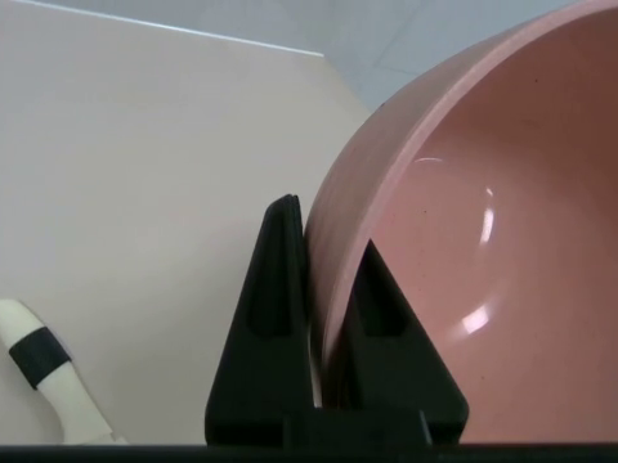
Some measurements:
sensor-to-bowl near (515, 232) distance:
166 millimeters
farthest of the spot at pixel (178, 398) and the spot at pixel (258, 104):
the spot at pixel (258, 104)
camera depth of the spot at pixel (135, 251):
321 millimeters
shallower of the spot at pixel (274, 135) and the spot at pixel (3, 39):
the spot at pixel (3, 39)
